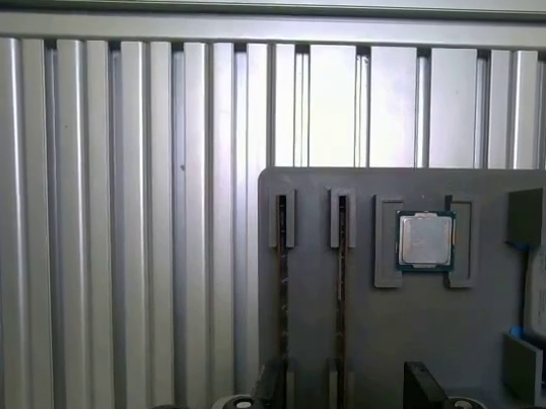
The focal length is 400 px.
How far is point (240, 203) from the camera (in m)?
0.257
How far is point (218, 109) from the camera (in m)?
0.254
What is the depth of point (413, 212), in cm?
24.4
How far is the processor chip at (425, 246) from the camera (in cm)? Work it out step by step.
Actual size: about 3.6 cm
Edges: (425, 211), (425, 270)
Size in pixels = 270 - 211 = 59 px
Distance from the camera = focal length * actual size / size in pixels = 400 * 3.6 / 59 = 24.4 cm
